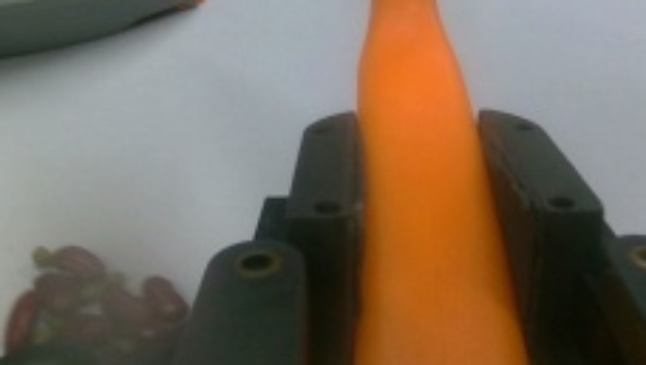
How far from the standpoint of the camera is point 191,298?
165 mm

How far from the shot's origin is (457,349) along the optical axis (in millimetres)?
72

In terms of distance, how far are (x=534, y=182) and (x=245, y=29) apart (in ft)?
0.66

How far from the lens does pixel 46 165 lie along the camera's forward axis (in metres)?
0.20

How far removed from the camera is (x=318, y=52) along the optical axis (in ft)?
0.81

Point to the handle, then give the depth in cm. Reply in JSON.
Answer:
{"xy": [415, 185], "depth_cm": 8.6}

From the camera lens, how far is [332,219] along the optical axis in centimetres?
7.5

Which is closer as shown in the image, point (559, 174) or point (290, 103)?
point (559, 174)

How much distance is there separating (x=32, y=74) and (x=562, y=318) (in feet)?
0.71

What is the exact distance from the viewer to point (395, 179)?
0.285 feet

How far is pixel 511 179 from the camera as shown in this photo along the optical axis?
83mm

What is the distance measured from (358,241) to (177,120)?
0.493 ft

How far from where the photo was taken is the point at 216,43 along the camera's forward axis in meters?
0.25

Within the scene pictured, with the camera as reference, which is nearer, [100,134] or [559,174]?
[559,174]

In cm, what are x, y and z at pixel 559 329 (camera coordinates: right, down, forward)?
(3.0, 1.8, 7.7)

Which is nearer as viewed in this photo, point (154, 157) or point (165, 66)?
point (154, 157)

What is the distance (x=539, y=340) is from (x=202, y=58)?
7.65 inches

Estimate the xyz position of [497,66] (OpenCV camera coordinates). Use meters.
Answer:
(0.070, -0.047, 0.240)
